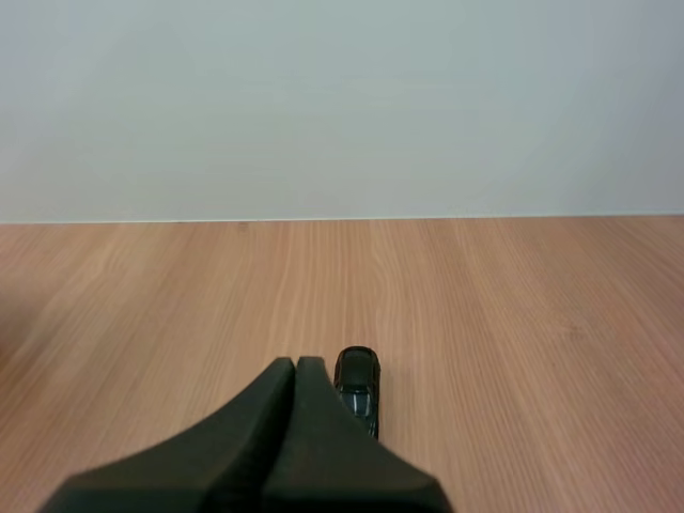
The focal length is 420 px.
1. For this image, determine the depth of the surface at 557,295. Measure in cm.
32.7
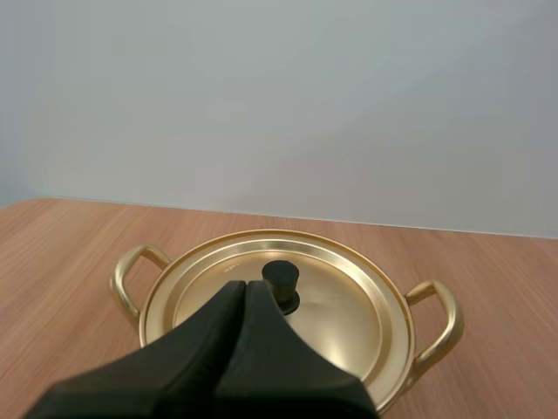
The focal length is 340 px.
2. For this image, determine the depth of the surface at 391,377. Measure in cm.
17.6
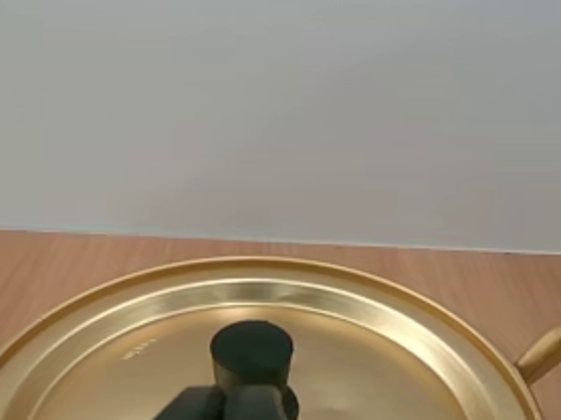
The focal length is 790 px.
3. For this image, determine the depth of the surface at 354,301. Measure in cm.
27.9
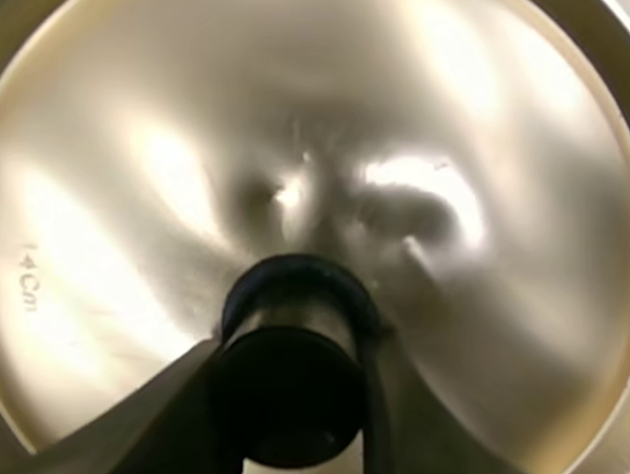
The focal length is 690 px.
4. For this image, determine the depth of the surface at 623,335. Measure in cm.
15.0
